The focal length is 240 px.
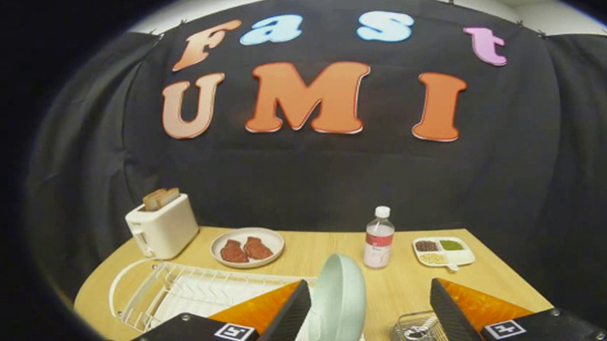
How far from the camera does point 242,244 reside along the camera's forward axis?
2.042 ft

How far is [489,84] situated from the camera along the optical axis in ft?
1.756

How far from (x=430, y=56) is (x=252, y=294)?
0.839 meters

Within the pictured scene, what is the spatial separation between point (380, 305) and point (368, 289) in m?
0.056

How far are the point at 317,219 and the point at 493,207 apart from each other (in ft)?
1.966

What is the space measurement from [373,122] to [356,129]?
2.12 inches

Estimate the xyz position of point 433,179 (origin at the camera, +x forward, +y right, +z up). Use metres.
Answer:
(0.637, 0.387, -0.023)

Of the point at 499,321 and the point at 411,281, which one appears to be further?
the point at 411,281

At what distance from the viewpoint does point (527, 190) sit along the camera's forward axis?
0.546 meters

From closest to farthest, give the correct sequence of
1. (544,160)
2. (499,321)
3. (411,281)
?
(499,321), (411,281), (544,160)

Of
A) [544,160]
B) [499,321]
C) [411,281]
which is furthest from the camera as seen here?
[544,160]

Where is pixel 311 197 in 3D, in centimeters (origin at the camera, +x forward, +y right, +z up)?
(72.4, 2.4, -9.5)

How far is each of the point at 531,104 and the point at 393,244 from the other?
72.8cm

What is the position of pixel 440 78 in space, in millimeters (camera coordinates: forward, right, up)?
(571, 375, 331)

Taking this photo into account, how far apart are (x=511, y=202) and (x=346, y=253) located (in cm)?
60.8

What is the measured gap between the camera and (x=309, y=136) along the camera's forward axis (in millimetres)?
687

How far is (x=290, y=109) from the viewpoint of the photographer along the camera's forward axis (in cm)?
67.9

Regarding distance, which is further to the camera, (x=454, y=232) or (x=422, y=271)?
(x=454, y=232)

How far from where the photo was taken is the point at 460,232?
2.018ft

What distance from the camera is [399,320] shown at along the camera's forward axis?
246mm

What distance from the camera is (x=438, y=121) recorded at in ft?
1.971

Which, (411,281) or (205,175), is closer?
(411,281)

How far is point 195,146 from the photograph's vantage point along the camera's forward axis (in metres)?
0.771
